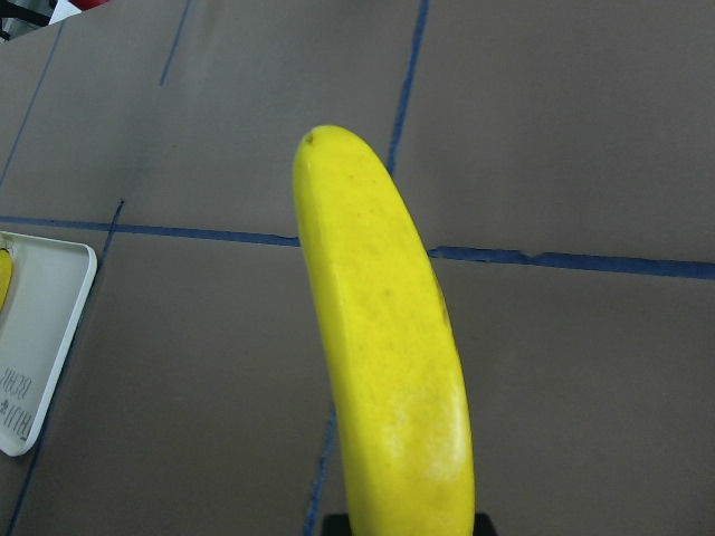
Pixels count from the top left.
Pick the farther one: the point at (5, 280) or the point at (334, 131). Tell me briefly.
The more distant is the point at (5, 280).
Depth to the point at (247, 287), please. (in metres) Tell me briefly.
I'd say 0.502 m.
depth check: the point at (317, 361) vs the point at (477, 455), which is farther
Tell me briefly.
Farther: the point at (317, 361)
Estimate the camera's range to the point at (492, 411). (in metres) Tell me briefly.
That's 0.345 m.
